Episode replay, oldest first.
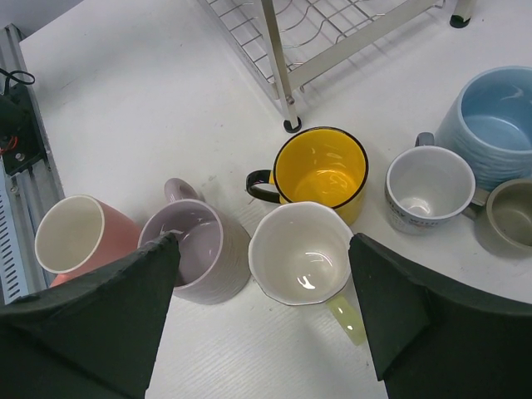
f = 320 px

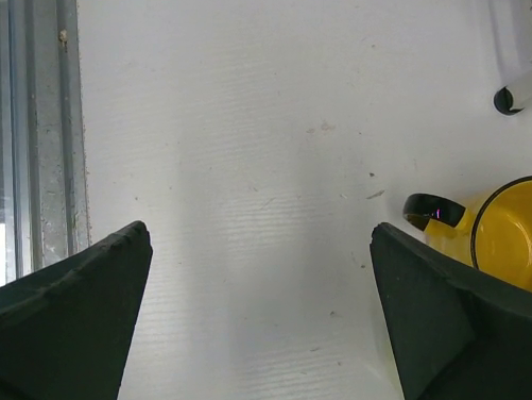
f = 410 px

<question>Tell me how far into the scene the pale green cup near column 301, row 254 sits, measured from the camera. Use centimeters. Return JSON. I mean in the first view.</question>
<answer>{"value_cm": 35.3}</answer>
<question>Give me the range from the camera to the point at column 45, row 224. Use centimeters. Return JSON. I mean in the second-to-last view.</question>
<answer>{"value_cm": 33.4}</answer>
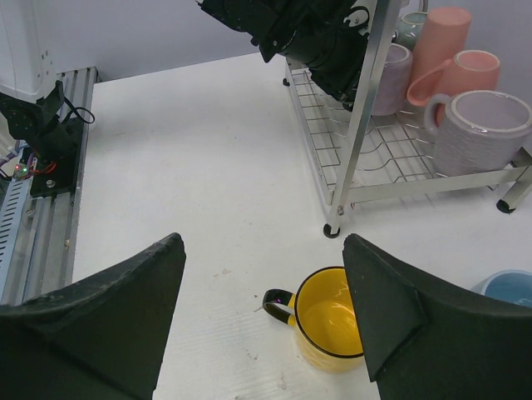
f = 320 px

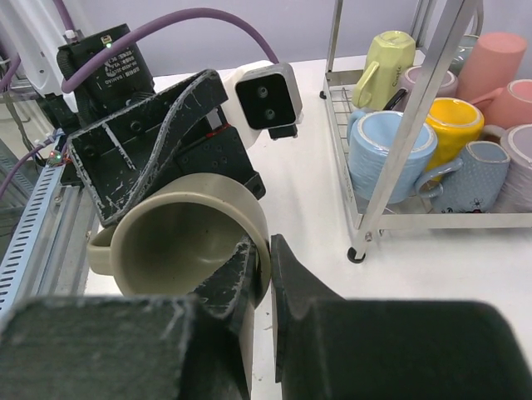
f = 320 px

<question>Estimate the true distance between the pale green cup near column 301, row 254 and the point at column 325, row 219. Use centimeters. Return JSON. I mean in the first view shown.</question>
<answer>{"value_cm": 9.8}</answer>
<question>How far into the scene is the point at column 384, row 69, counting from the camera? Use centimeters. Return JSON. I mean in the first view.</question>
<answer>{"value_cm": 42.7}</answer>
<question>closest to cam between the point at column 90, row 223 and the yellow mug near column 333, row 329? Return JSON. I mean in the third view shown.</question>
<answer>{"value": "yellow mug near column 333, row 329"}</answer>
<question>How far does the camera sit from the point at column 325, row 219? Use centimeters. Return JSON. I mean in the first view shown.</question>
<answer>{"value_cm": 26.6}</answer>
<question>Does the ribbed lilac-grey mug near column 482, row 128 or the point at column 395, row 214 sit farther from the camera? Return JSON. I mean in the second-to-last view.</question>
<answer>{"value": "point at column 395, row 214"}</answer>
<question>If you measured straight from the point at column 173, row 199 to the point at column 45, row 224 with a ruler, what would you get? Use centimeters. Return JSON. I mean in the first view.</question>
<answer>{"value_cm": 13.6}</answer>
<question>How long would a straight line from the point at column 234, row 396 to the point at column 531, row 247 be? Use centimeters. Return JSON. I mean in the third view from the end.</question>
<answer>{"value_cm": 25.1}</answer>
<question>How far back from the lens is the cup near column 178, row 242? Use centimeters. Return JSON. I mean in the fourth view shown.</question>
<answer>{"value_cm": 17.4}</answer>
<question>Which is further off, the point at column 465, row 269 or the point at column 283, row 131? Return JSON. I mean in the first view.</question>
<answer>{"value": "point at column 283, row 131"}</answer>
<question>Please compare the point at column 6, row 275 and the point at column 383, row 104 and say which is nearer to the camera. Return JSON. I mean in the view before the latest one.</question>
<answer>{"value": "point at column 6, row 275"}</answer>
